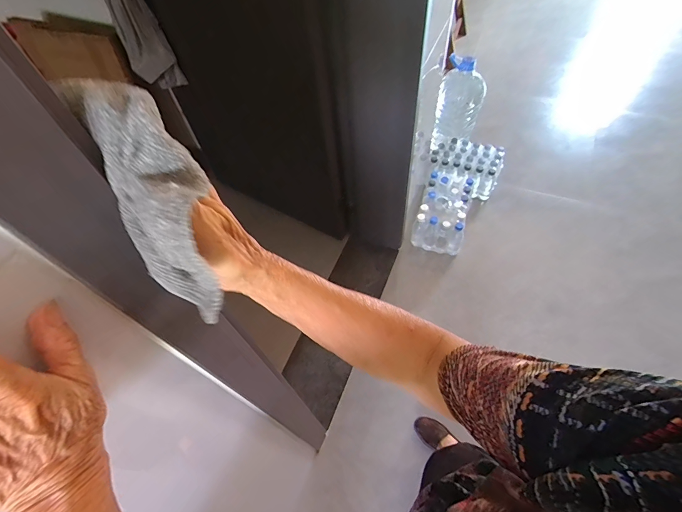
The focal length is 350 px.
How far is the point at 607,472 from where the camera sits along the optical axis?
0.186 metres

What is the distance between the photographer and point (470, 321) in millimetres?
1318

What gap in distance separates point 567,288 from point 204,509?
5.043 ft

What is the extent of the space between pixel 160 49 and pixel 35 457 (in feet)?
4.517

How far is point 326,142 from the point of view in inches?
49.39

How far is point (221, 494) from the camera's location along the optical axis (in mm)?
1131

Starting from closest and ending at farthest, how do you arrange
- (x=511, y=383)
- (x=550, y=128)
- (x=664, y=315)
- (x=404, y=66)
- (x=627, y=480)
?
(x=627, y=480), (x=511, y=383), (x=404, y=66), (x=664, y=315), (x=550, y=128)

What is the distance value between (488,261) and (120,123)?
1.485 meters

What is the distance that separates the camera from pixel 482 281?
1415 millimetres

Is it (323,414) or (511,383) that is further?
(323,414)

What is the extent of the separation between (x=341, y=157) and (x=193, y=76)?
693mm

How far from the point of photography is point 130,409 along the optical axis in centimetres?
110.2

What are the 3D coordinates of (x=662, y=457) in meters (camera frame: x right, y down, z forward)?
(0.154, 0.096, 0.168)

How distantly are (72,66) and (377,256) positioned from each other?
1535mm

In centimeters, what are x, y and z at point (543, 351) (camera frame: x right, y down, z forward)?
(75.4, 35.6, 131.0)

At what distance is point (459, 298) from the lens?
141.5 centimetres

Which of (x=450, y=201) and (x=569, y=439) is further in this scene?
(x=450, y=201)

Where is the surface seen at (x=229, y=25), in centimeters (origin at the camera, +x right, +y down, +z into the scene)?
(-36.0, -74.6, 114.0)

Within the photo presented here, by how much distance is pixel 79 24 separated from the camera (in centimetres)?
137.4

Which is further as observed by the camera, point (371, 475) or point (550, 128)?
point (550, 128)

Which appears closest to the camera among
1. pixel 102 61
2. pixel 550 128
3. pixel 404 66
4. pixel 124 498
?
pixel 404 66

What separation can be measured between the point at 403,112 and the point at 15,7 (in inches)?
71.15

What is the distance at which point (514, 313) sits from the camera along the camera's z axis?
136.1 centimetres
